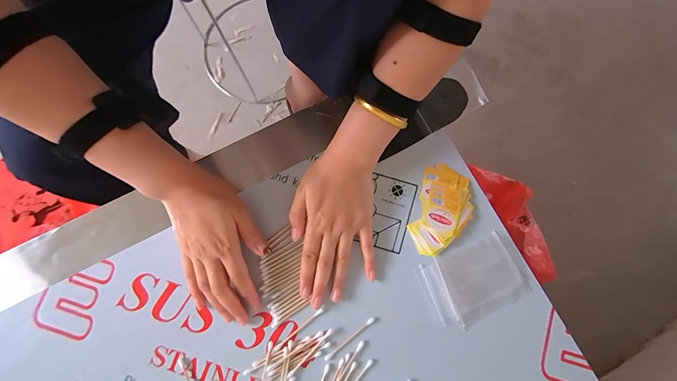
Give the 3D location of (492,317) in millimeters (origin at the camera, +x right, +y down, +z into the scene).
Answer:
(182, 151, 357)

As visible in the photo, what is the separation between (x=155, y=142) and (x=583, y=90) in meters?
1.384

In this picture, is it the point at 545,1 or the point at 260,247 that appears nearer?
the point at 260,247

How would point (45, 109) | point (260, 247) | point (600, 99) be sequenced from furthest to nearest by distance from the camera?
point (600, 99)
point (260, 247)
point (45, 109)

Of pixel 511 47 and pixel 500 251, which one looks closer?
pixel 500 251

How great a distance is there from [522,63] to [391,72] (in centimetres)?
84.8

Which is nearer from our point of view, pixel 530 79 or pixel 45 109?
pixel 45 109

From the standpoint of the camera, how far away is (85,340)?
1.139 feet

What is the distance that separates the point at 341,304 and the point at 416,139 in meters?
0.228

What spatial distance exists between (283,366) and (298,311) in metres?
0.060

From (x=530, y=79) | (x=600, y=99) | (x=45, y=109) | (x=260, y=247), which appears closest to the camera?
(x=45, y=109)

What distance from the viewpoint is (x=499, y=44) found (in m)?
0.949

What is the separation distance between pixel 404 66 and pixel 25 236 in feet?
3.198

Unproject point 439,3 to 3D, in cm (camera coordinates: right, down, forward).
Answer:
(8.4, -15.4, 24.9)

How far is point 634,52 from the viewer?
95.4cm

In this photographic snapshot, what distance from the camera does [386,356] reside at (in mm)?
349

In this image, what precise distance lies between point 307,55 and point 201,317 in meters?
0.316

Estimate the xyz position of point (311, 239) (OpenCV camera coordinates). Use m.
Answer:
(-0.031, 0.056, 0.348)

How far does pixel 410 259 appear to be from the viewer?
0.368m

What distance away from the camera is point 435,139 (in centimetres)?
38.8

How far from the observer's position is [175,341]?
34.8cm

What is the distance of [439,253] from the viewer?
1.196 feet

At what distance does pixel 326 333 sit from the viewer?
34.9cm
